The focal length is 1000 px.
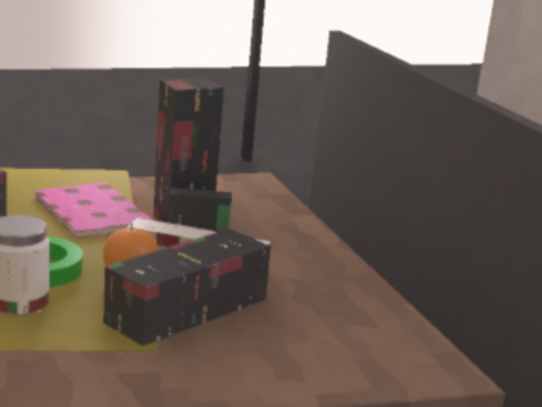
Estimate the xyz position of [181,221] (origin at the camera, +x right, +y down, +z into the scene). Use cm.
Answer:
(-12.5, 2.6, 141.7)

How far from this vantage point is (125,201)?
152.5 centimetres

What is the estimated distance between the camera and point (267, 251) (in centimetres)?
124.2

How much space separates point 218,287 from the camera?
1191mm

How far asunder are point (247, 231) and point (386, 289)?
0.810 feet

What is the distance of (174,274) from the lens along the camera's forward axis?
3.728 ft

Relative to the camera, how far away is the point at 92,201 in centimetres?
151.3

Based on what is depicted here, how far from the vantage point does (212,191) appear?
1.43 metres

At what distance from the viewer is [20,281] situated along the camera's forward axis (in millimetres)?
1138

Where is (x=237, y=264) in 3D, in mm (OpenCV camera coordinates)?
(-40, 73, 1205)

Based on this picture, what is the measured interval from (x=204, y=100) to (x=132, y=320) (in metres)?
0.41

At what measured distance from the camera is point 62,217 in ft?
4.73

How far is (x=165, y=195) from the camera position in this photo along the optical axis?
146.1 centimetres

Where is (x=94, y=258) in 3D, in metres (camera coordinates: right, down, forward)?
(-0.237, 0.074, 1.339)
